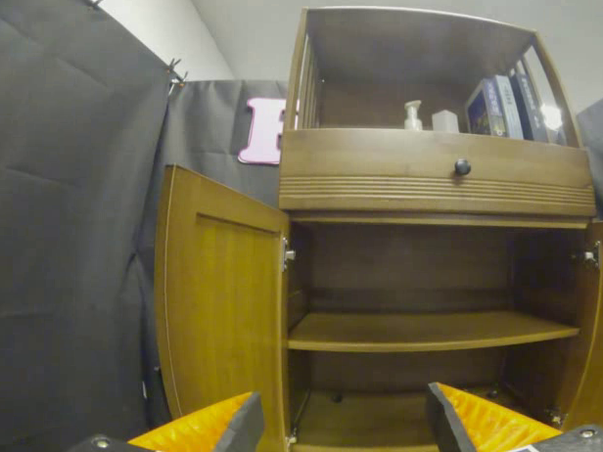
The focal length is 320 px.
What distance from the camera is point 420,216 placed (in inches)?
13.42

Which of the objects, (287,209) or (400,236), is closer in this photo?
(287,209)

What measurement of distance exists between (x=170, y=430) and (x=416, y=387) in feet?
1.964

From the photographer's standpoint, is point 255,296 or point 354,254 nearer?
point 255,296

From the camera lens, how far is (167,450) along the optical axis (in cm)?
8.3

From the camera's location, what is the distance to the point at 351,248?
1.909ft

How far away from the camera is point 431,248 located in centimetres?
57.3

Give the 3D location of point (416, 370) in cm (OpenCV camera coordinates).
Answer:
(22.8, 33.6, 54.5)

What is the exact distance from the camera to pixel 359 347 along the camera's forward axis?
349mm

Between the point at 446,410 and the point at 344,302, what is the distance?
46.5cm

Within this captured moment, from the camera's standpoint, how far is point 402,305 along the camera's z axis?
1.831 ft

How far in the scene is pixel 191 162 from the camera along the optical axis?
2.737ft

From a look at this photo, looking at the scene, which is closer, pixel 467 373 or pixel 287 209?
pixel 287 209

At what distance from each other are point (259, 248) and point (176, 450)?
0.235 m

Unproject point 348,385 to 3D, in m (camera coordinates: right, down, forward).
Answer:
(0.087, 0.365, 0.548)

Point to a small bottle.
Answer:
(413, 114)

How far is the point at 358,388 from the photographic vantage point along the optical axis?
545 mm

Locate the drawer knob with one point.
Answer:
[463, 166]

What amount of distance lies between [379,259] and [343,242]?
0.079 metres
